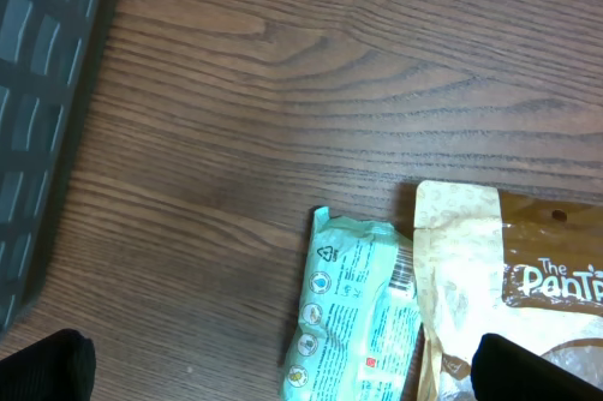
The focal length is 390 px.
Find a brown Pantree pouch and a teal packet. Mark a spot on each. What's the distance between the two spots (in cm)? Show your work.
Brown Pantree pouch: at (541, 286), depth: about 19.1 cm
Teal packet: at (354, 322), depth: about 22.6 cm
Difference across the image: about 9.0 cm
Depth difference = 22.6 - 19.1 = 3.5 cm
Straight-line distance = sqrt(difference across the image^2 + depth difference^2) = sqrt(9.0^2 + 3.5^2) = 9.7 cm
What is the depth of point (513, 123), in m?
0.24
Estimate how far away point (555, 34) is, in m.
0.23
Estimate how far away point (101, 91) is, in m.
0.25
